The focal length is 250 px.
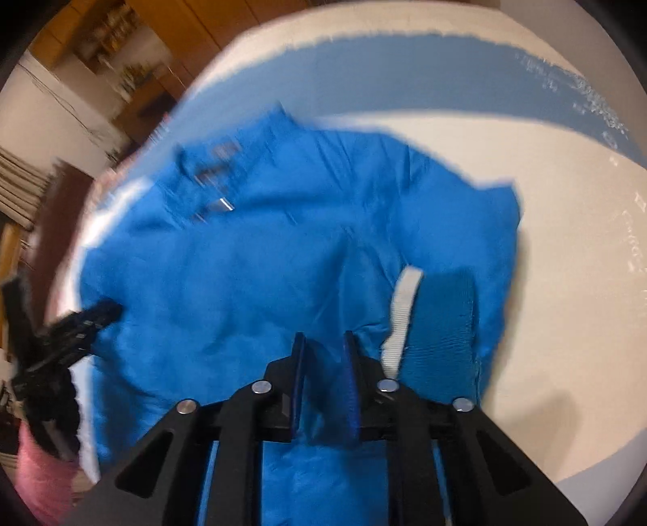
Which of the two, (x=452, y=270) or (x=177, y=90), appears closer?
(x=452, y=270)

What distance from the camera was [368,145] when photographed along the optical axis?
6.84 inches

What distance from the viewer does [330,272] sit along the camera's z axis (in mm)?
139

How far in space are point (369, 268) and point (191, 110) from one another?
483 mm

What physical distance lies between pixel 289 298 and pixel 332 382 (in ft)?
0.174

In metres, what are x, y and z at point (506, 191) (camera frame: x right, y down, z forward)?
(0.110, -0.049, 0.110)

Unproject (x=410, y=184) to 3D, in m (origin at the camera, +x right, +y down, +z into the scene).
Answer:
(0.062, -0.063, 0.157)

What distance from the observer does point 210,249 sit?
17.4cm

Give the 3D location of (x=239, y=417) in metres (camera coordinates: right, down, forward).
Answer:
(-0.024, 0.042, 0.061)

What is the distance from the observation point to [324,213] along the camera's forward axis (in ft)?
0.559

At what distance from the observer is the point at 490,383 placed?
11.5 cm

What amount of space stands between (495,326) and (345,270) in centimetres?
8.8

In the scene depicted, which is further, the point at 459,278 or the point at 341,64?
the point at 341,64

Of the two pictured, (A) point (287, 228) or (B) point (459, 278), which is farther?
(A) point (287, 228)

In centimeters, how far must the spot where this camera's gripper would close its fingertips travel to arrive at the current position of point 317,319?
1.4

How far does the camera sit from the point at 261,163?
206mm

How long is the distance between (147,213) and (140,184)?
0.157 metres

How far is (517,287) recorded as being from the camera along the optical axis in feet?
0.410

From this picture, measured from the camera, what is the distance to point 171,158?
0.866 feet

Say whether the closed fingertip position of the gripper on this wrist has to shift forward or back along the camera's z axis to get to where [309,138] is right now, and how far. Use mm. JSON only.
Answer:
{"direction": "forward", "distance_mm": 69}

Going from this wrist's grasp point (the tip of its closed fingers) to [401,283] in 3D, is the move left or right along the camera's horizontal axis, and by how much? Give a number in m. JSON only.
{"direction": "right", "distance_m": 0.042}

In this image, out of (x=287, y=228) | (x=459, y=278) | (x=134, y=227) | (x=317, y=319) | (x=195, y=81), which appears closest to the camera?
(x=459, y=278)

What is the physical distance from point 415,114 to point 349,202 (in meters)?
0.126

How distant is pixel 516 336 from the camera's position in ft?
0.383

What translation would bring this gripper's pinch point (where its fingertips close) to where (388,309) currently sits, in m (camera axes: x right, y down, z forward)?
(0.033, -0.019, -0.006)

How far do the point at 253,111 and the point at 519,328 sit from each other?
14.37 inches

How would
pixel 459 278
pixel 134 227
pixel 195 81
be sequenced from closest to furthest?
pixel 459 278
pixel 134 227
pixel 195 81
